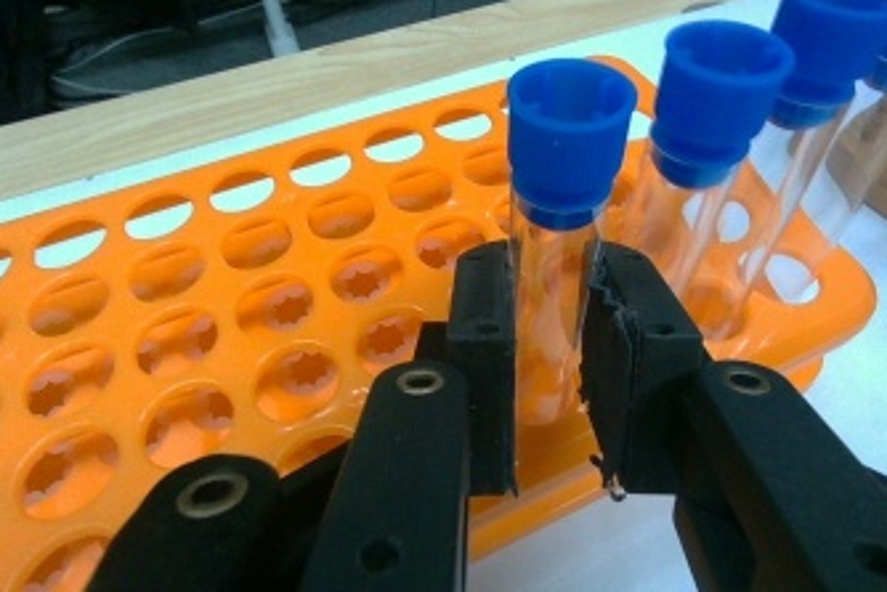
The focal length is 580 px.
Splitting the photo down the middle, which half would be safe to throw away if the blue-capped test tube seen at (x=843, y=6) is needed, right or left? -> left
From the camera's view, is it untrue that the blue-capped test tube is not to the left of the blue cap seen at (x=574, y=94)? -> no
